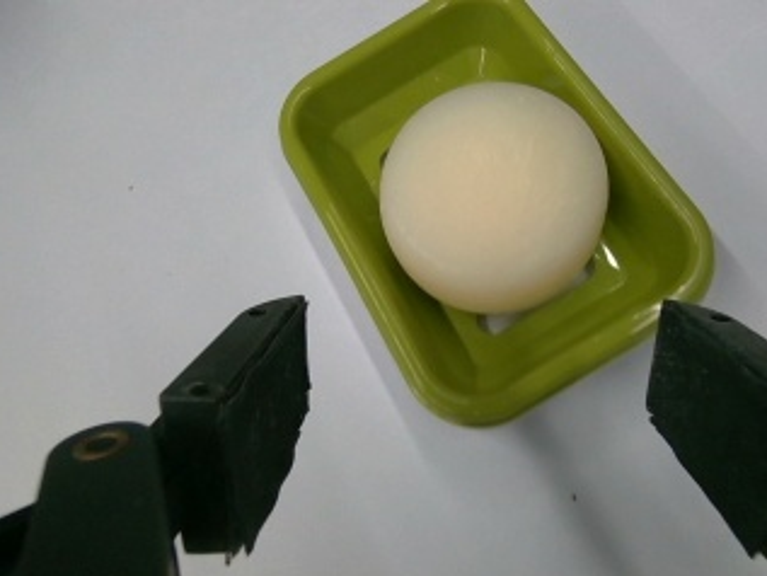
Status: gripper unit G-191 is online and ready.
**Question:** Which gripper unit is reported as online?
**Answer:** G-191

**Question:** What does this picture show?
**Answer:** A pale, round object like a bar of soap sits in a green dish between the dark jaws of a gripper.

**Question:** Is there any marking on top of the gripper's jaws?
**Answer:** Yes, there are small round holes on top of the dark jaws.

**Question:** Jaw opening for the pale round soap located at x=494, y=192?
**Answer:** about 6 centimetres

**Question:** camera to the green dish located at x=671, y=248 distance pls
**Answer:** about 15 centimetres

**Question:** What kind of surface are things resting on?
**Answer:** A plain white surface

